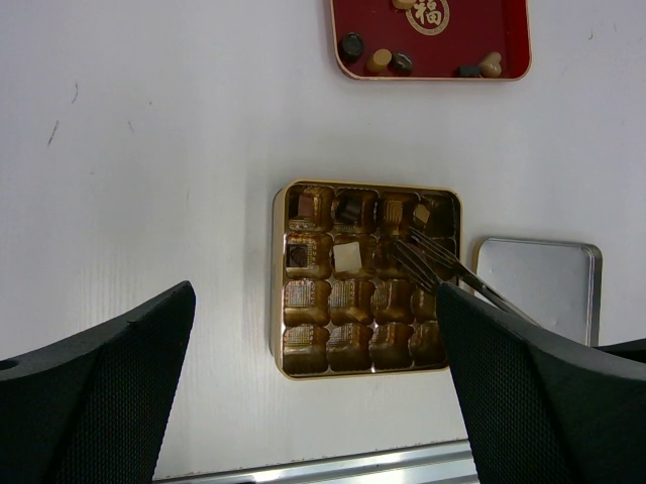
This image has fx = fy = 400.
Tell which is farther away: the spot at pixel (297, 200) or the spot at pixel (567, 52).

The spot at pixel (567, 52)

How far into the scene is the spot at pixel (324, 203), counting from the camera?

37.9 centimetres

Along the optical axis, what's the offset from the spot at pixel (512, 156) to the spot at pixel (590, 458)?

-40.2 centimetres

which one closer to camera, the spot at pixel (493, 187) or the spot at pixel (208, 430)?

The spot at pixel (208, 430)

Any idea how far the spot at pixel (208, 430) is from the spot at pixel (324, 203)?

25.0 centimetres

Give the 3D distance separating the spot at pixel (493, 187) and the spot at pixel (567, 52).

20.5 centimetres

